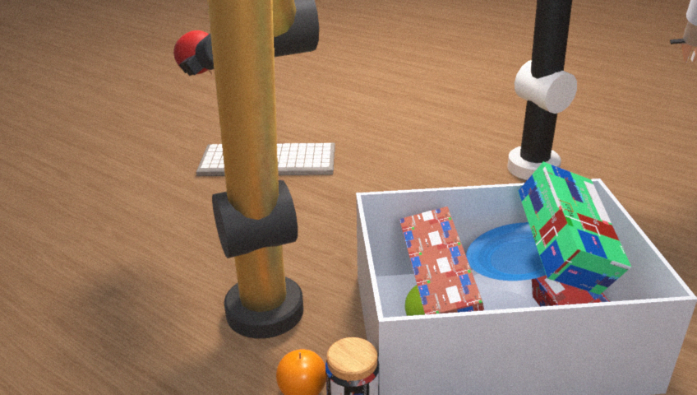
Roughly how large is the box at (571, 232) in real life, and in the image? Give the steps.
Physical size ≈ 20.1 cm
Endpoints: (540, 165), (599, 294)
Size in pixels = sqrt((599 - 540)^2 + (294 - 165)^2) = 142 px
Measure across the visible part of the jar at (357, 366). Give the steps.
Physical size ≈ 6.5 cm
Endpoints: (325, 366), (379, 366)
Size in pixels = 379 - 325 = 54 px
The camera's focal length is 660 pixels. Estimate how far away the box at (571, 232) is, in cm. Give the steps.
Distance = focal length * physical size / size in pixels = 660 * 20.1 / 142 = 93.4 cm
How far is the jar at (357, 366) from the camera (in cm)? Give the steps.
Distance = focal length * physical size / size in pixels = 660 * 6.5 / 54 = 79.4 cm
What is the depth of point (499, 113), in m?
1.697
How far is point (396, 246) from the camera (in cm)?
110.6
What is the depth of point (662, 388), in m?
0.904
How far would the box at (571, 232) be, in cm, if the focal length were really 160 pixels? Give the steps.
Distance = focal length * physical size / size in pixels = 160 * 20.1 / 142 = 22.6 cm
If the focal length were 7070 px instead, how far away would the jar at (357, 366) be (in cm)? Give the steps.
Distance = focal length * physical size / size in pixels = 7070 * 6.5 / 54 = 851.0 cm
